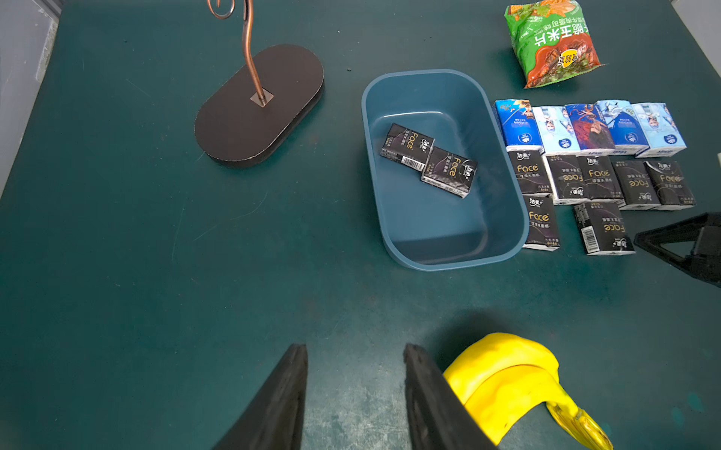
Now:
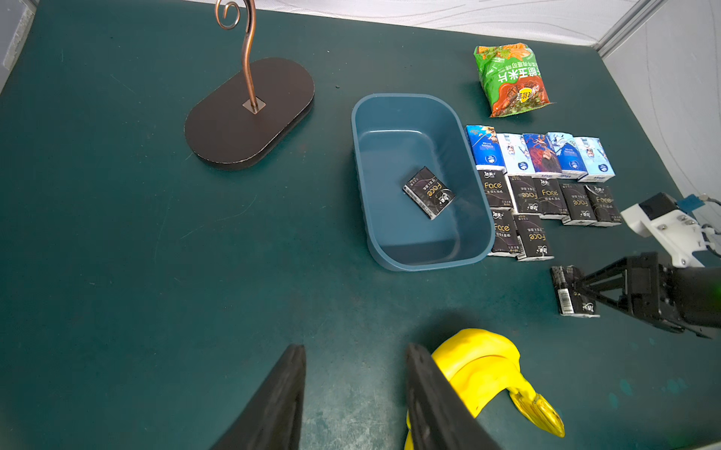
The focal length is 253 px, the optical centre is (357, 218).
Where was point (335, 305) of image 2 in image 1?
[350, 305]
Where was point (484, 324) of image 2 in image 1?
[517, 326]
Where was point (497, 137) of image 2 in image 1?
[533, 112]
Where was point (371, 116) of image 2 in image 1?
[384, 99]
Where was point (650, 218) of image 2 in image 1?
out of view
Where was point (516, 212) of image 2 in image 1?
[556, 198]
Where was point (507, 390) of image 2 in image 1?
[545, 404]
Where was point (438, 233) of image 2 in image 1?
[462, 225]
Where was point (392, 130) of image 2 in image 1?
[409, 112]
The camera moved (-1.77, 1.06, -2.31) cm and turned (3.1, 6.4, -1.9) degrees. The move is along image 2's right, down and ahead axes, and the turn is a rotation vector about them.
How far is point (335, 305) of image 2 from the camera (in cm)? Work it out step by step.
In image 1: (350, 305)
Lens distortion: small
With the camera's turn undone = (350, 305) rotated by (-3.1, -6.4, 1.9) degrees = (318, 321)
Parallax in x = 318 - 335 = -17 px
Pixels from centre = 318 - 357 = -39 px
Depth = (focal length × move right - pixels from centre × move ahead) / parallax = (253 × (-1.77) - (-39) × (-2.31)) / (-17) = (-447.81 - 90.09) / (-17) = -537.9 / (-17) = 31.6 cm
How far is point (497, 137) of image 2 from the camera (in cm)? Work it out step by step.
In image 1: (533, 112)
Lens distortion: small
With the camera's turn undone = (533, 112) rotated by (-3.1, -6.4, 1.9) degrees = (494, 139)
Parallax in x = 494 - 497 = -3 px, too small to triangulate
Depth by eye ≈ 41.3 cm
